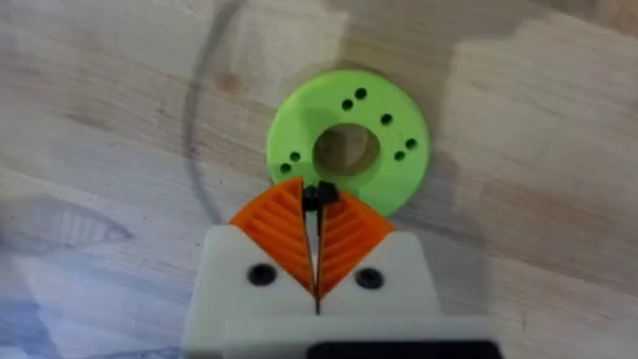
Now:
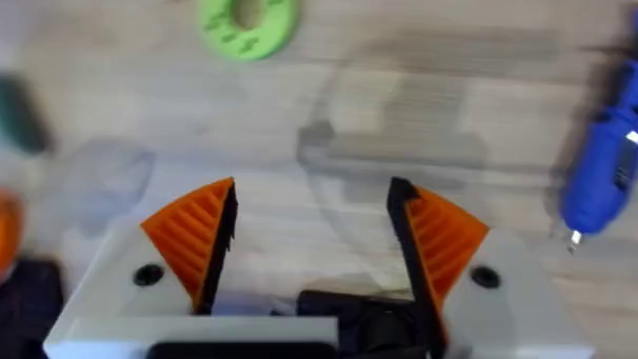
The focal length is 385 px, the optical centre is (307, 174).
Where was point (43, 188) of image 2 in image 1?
out of view
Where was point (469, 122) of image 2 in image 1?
[611, 348]
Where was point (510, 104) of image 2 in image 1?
out of view
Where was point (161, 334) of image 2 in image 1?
on the gripper
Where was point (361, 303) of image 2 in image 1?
out of view
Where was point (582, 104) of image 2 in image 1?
out of view
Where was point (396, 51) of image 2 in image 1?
[559, 245]
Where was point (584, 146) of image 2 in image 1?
out of view
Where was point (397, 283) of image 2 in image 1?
out of view
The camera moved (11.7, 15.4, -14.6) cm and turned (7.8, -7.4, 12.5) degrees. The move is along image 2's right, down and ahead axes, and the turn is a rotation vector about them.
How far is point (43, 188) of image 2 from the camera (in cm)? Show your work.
Same point in image 1: out of view, so can't triangulate
Depth ≈ 44.2 cm
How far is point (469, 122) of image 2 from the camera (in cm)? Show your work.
Same point in image 1: (611, 348)
Lens distortion: small
Corrected for the turn = (611, 348) rotated by (-7.8, 7.4, -12.5) degrees = (773, 351)
Disparity in x = 773 - 469 = 304 px
Pixels from centre = 773 - 307 = 466 px
Depth = (focal length · move right - pixels from centre · move ahead) / disparity = (385 · 11.7 - 466 · (-14.6)) / 304 = (4504.5 - (-6803.6)) / 304 = 11308.1 / 304 = 37.2 cm
